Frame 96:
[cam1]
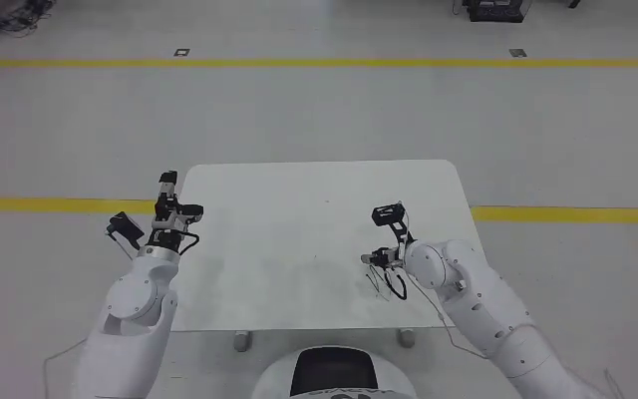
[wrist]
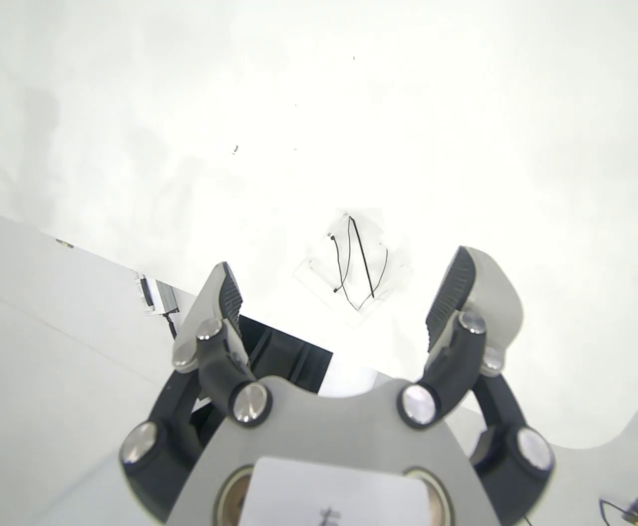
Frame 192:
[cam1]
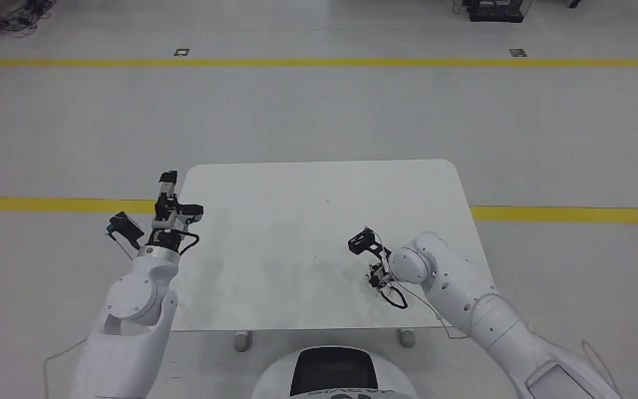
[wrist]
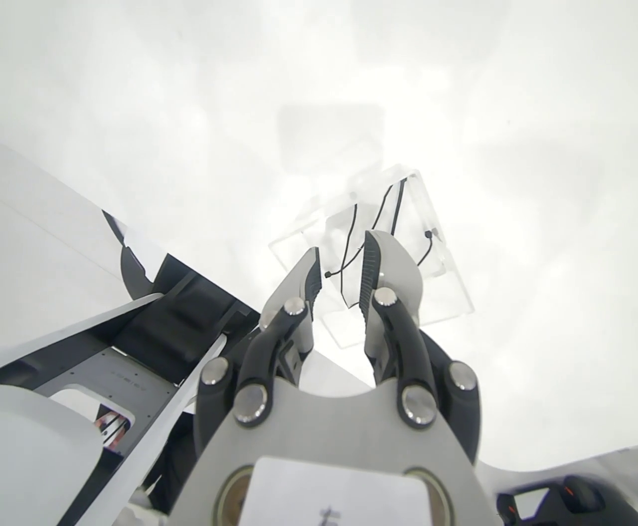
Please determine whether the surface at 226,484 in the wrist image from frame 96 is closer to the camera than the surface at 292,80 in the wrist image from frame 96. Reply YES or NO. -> YES.
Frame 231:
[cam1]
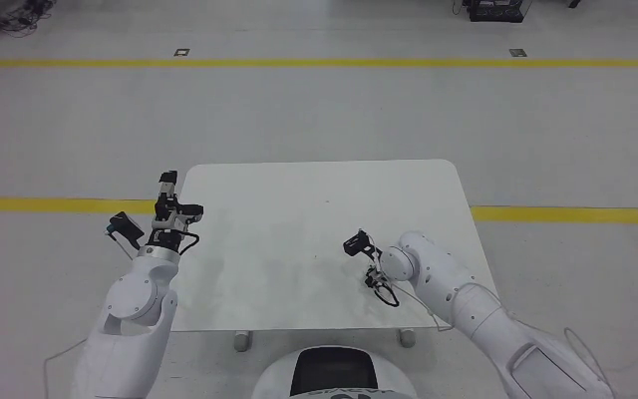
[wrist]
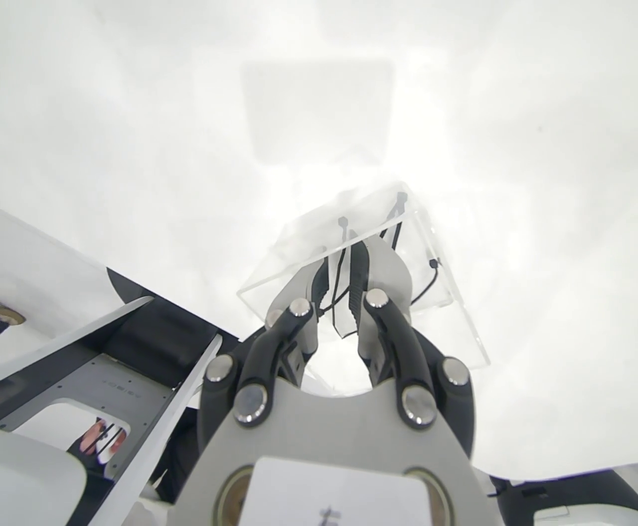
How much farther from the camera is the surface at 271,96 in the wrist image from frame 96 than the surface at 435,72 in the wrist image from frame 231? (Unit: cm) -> 16.7
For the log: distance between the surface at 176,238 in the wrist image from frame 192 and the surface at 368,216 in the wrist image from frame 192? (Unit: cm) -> 16.8
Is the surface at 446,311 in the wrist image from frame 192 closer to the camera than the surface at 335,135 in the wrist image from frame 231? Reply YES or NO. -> NO.
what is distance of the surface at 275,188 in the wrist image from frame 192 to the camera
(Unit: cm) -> 16.4
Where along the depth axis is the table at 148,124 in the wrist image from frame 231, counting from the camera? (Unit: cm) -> 11.7
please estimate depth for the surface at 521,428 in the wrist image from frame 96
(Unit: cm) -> 6.3
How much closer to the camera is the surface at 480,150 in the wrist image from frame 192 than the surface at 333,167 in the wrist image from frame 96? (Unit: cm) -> 12.5
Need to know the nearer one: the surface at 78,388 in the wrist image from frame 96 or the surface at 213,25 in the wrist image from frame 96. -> surface at 213,25 in the wrist image from frame 96
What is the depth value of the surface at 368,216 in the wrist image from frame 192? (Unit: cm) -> 16.2
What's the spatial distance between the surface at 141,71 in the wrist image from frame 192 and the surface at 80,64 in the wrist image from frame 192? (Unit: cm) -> 4.5
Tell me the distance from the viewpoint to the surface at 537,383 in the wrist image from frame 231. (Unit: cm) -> 17.6
